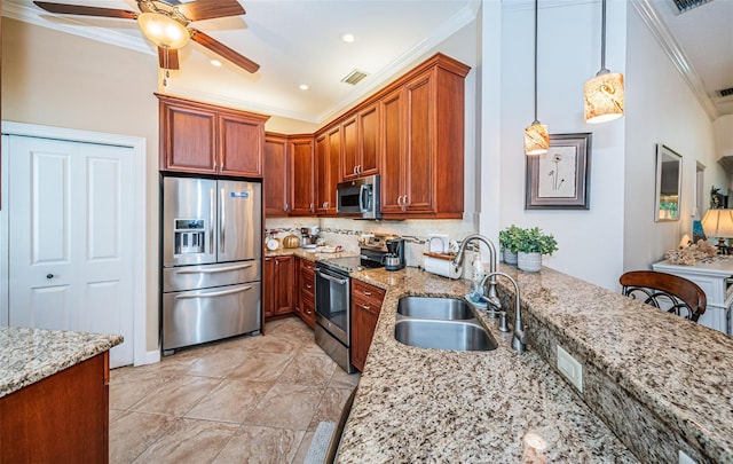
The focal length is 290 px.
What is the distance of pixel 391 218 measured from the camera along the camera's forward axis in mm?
2760

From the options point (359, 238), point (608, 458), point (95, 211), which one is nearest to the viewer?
point (608, 458)

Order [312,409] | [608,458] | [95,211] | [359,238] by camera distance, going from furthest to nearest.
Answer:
[359,238] → [95,211] → [312,409] → [608,458]

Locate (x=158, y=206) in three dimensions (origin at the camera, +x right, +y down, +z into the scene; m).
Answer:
(-2.08, -0.25, 2.85)

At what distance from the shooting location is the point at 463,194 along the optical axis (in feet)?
7.91

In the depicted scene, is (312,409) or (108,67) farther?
(108,67)

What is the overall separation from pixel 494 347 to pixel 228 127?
11.0ft

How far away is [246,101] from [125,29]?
64.9 inches

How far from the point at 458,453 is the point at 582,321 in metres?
0.65

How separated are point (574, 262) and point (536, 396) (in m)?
1.97

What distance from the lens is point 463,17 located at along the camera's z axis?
237cm

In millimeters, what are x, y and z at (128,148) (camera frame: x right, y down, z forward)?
(-2263, -796, 2715)

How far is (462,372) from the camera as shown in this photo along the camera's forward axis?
955 millimetres

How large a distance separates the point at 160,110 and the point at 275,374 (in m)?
2.80

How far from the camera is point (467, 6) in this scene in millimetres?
2291

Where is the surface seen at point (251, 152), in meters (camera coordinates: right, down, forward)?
(-1.36, -0.93, 3.37)

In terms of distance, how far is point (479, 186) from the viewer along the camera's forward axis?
7.43 ft

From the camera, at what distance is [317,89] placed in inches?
148

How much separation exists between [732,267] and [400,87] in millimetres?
3389

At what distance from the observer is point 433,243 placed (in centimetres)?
266

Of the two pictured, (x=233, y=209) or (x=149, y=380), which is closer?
(x=149, y=380)

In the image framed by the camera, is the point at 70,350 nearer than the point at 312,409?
Yes

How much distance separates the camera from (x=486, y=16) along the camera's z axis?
216 cm
